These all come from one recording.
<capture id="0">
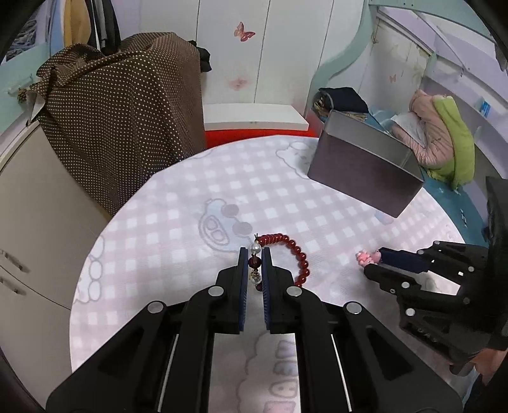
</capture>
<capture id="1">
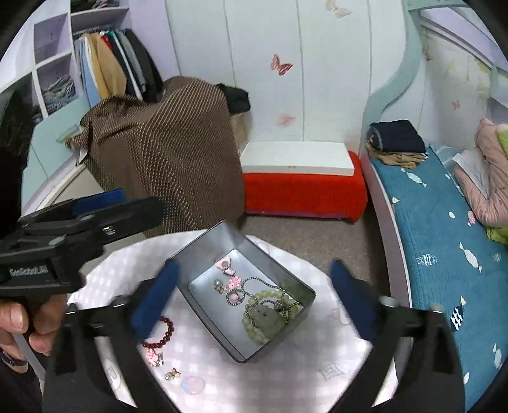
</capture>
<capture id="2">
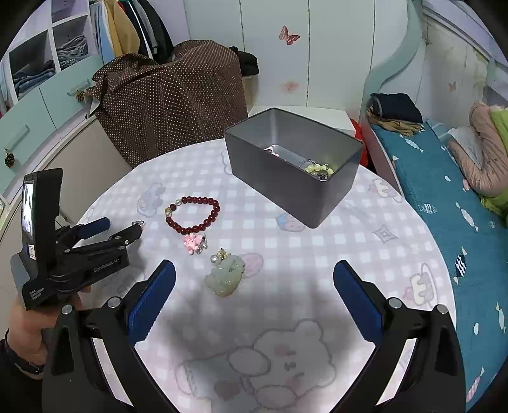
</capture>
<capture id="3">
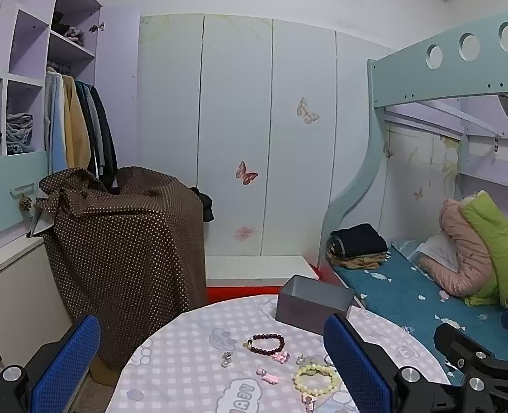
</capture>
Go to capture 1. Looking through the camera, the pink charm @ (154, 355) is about 17.1 cm away.
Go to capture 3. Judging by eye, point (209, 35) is 137.5 cm from the camera.
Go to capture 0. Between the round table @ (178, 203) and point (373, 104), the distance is 171.4 cm.
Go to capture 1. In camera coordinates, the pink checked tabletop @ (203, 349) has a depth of 18.4 cm.
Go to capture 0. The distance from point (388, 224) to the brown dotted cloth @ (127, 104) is 60.2 cm.
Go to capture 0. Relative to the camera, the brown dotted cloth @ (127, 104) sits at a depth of 38.0 cm.
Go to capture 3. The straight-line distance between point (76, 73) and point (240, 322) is 155.9 cm.
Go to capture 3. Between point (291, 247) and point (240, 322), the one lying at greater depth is point (291, 247).
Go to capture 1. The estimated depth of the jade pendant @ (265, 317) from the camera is 20.2 cm.
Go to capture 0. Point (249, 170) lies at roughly 24.0 cm from the camera.
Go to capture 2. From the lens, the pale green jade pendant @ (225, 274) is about 17.9 cm away.
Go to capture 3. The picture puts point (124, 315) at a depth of 83.9 cm.
